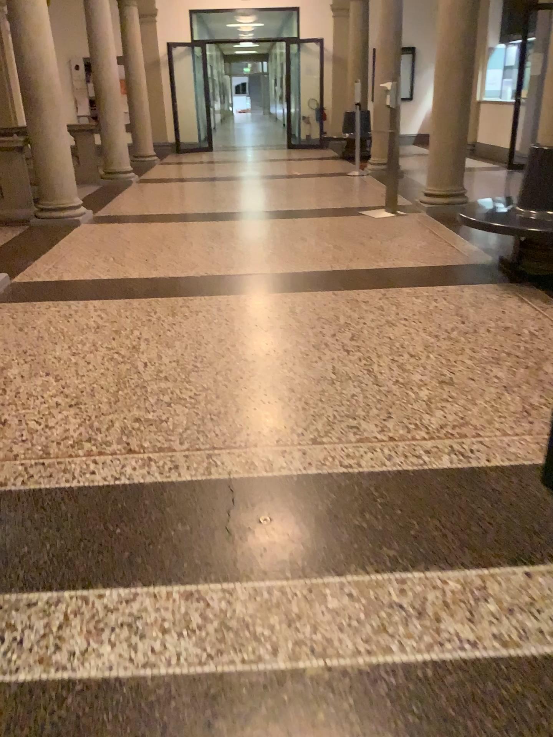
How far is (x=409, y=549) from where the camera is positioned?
1.81 meters

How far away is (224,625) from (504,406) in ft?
5.21

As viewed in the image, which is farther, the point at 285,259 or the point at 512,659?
the point at 285,259

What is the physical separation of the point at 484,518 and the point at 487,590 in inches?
12.3

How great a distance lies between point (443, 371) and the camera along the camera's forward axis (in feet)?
9.58

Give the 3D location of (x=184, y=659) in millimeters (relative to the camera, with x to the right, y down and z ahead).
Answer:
(-220, 723, 1481)

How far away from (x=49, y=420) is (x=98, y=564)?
0.97 m

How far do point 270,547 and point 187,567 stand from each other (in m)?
0.25

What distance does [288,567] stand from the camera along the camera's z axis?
177 centimetres

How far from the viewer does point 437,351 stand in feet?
10.3

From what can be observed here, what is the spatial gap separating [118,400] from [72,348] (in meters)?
0.75

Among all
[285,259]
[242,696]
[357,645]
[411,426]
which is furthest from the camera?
[285,259]

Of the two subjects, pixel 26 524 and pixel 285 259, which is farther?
pixel 285 259

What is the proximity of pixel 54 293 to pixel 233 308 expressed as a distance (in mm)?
1338

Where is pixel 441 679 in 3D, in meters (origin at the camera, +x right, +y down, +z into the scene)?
(0.38, 0.73, 1.41)

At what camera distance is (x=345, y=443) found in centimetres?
237

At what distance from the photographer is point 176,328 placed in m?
3.57

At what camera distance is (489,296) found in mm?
3945

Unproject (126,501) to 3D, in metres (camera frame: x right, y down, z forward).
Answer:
(-0.50, 0.48, 2.07)

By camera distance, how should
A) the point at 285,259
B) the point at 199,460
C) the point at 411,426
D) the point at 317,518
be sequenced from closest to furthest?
the point at 317,518 < the point at 199,460 < the point at 411,426 < the point at 285,259

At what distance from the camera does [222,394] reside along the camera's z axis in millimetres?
2773

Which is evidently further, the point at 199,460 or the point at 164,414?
the point at 164,414

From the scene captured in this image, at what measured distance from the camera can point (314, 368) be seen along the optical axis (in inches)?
118
